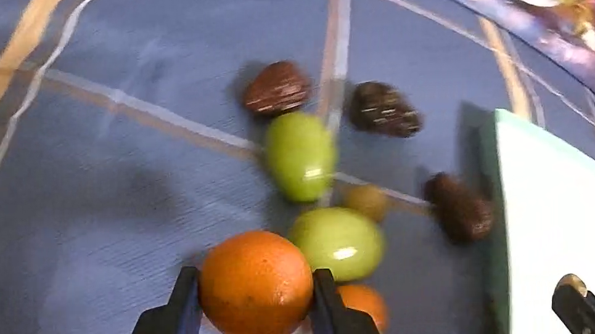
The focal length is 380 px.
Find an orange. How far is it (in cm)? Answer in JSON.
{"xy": [256, 278], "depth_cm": 10.2}
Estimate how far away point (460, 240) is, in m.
0.226
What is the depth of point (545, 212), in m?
0.264
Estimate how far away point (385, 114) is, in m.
0.232
